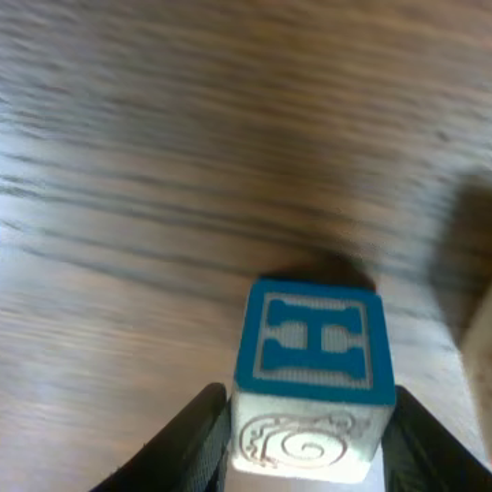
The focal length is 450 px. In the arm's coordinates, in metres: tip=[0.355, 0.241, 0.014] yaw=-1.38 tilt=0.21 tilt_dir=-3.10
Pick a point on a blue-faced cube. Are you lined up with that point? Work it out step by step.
Blue-faced cube: pixel (315, 387)
Where the gripper would land: (302, 407)
Gap right in the picture ≈ 0.003 m
Gap up in the picture ≈ 0.015 m
Picture right, in the arm's axes = (cos(yaw), sin(yaw)) = (cos(-1.38), sin(-1.38)) = (0.190, -0.982)
Picture up, in the arm's axes = (-sin(yaw), cos(yaw)) = (0.982, 0.190)
Move = gap right · picture right + gap up · picture up = 0.003 · (0.190, -0.982) + 0.015 · (0.982, 0.190) = (0.015, 0.000) m
Target = tip + move = (0.355, 0.241) + (0.015, 0.000) = (0.370, 0.241) m
Length of the move = √(0.015² + 0.000²) = 0.015 m
Lined up (within 0.02 m)? 0.015 < 0.02, so yes
